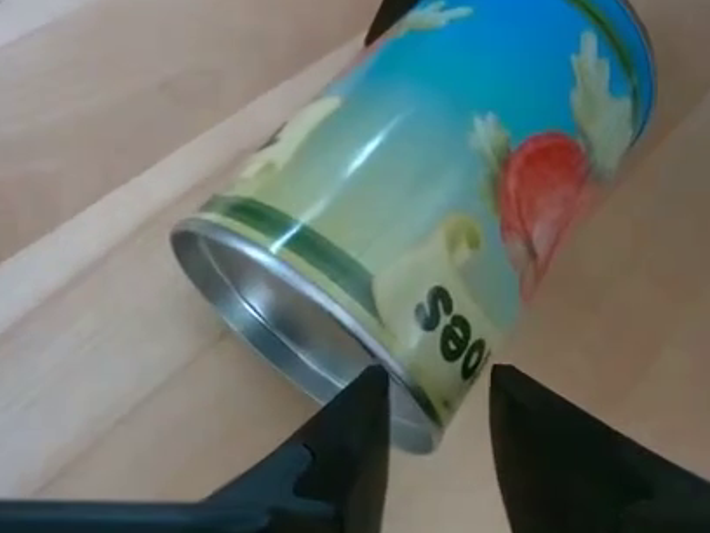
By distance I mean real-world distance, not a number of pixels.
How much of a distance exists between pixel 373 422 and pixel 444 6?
0.278ft

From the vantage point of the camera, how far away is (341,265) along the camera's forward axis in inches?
3.64

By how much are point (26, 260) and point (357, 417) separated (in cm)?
10.3

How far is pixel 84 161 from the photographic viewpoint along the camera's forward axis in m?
0.15

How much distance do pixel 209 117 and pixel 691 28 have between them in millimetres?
205

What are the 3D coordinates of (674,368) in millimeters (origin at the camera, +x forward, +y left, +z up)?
(183, -108, -34)

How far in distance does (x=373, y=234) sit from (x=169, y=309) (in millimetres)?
74

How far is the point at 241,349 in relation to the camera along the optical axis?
149mm

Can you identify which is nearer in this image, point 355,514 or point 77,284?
point 355,514

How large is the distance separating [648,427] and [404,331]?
12.5 cm

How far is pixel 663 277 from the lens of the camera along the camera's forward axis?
7.56 inches

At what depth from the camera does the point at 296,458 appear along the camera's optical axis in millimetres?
67

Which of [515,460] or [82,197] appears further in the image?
[82,197]

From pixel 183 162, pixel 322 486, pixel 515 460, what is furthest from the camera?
pixel 183 162

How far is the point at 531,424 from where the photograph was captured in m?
0.08

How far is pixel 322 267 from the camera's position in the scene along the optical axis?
9.2 centimetres

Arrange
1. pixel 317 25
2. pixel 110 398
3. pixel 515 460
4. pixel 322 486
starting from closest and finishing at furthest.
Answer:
1. pixel 322 486
2. pixel 515 460
3. pixel 110 398
4. pixel 317 25

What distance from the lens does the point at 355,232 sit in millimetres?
95

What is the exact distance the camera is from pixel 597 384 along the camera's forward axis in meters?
0.17

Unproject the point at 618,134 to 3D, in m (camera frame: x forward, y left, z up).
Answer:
(0.122, -0.058, 0.029)

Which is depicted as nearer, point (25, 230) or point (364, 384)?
point (364, 384)

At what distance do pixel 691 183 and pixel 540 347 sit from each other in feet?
0.32

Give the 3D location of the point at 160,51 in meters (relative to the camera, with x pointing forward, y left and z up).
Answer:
(0.165, 0.055, 0.061)
